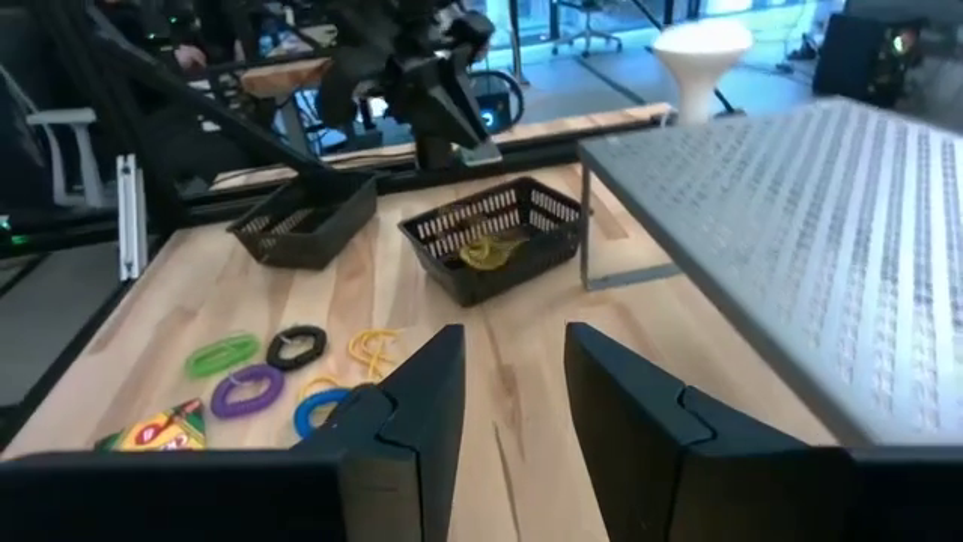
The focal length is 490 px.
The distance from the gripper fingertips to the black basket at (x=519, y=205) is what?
0.427 metres

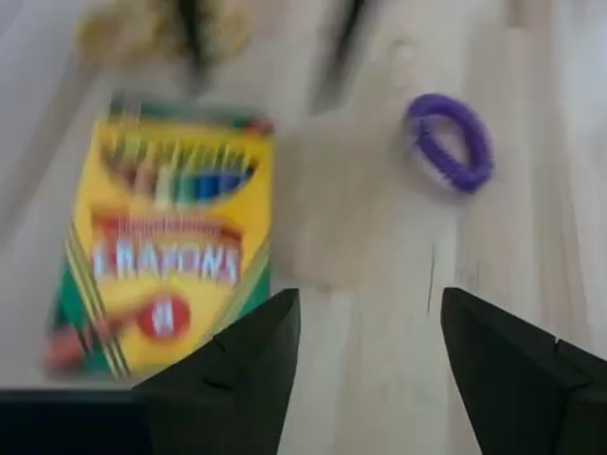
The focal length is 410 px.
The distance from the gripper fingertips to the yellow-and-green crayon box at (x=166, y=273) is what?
0.075 metres

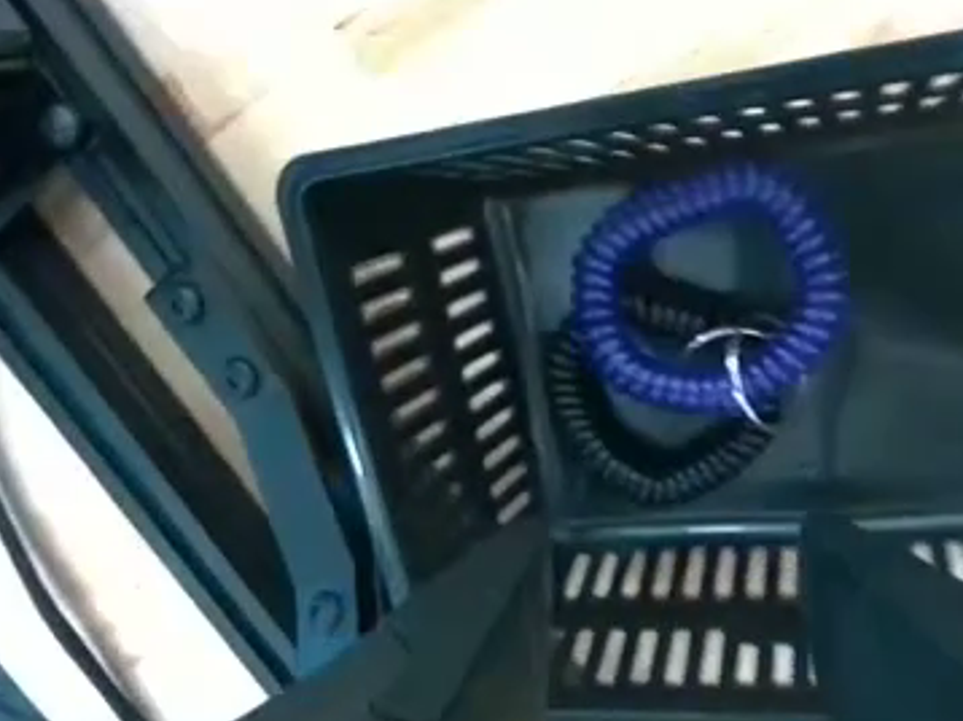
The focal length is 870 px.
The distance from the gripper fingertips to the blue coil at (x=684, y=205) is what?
0.083 metres

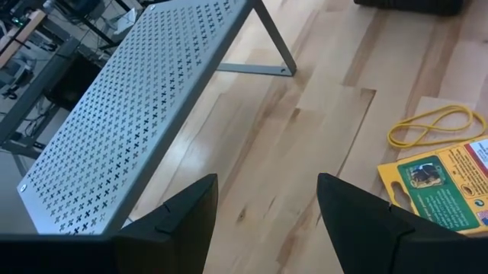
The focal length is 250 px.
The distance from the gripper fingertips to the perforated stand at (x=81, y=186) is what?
0.215 metres

